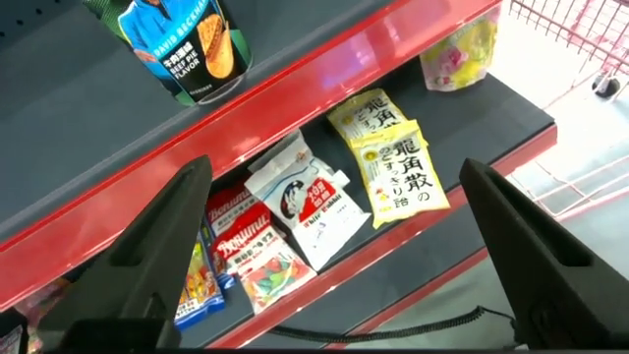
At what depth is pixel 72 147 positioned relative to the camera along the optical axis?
9.66 inches

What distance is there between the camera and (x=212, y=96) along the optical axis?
211mm

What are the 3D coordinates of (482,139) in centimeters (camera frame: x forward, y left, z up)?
(60.8, -31.6, 8.4)

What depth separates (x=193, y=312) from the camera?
1.880 ft

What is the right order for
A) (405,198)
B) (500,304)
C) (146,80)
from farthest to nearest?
1. (500,304)
2. (405,198)
3. (146,80)

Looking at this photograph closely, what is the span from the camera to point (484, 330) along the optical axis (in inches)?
34.91

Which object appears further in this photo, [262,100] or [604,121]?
[604,121]

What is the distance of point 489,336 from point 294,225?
2.231 ft

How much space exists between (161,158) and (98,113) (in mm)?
89

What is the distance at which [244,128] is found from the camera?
224mm

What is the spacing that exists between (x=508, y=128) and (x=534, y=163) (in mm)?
567

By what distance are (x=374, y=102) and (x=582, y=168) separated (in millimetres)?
780

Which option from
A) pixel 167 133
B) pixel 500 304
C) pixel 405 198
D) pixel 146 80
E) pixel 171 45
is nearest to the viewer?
pixel 171 45

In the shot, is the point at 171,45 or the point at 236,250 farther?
the point at 236,250

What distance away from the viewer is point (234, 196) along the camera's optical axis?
67.3 centimetres

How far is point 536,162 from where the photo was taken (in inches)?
41.23

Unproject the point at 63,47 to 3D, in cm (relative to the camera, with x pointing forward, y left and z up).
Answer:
(34.1, 26.2, 14.3)

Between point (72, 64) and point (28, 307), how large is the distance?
657mm

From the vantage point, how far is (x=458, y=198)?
0.580 m

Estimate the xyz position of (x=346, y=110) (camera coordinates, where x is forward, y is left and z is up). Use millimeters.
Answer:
(696, -70, 156)

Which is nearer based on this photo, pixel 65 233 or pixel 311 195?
pixel 65 233

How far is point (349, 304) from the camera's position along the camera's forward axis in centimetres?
90.6
